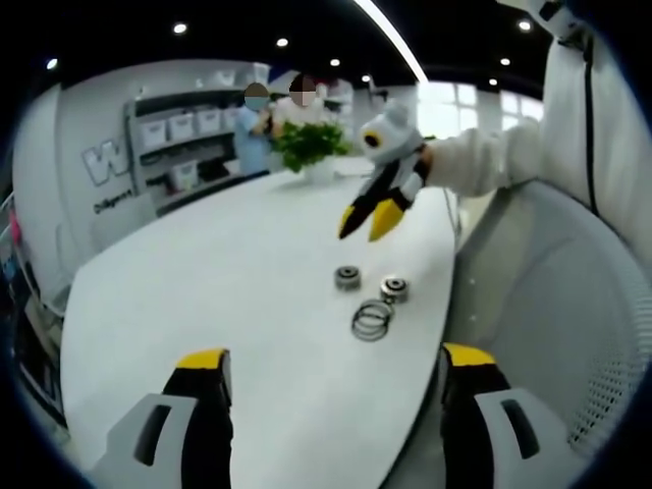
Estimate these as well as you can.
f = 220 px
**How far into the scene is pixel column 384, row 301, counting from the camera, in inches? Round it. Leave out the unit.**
11

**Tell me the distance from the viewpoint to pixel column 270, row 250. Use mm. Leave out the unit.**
437

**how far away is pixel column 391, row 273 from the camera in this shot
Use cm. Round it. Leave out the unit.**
34

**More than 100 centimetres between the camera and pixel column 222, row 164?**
yes

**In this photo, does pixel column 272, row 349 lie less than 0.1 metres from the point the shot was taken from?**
no

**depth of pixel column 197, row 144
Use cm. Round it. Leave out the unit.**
211

